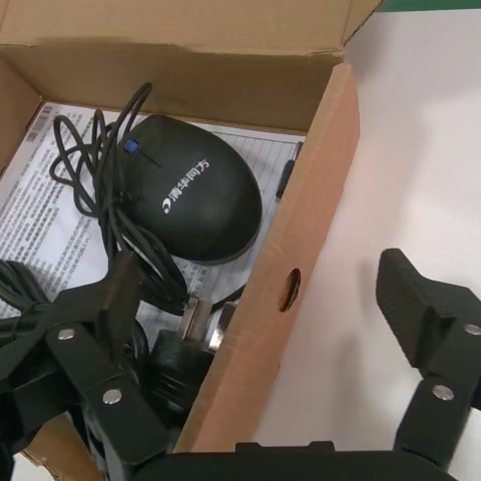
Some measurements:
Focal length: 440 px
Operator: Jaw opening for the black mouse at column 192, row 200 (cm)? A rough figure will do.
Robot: 6 cm
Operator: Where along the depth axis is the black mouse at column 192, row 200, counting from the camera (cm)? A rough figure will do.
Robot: 20 cm
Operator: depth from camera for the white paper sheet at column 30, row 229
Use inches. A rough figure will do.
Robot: 11 in
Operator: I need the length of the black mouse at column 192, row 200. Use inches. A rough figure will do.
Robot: 3 in
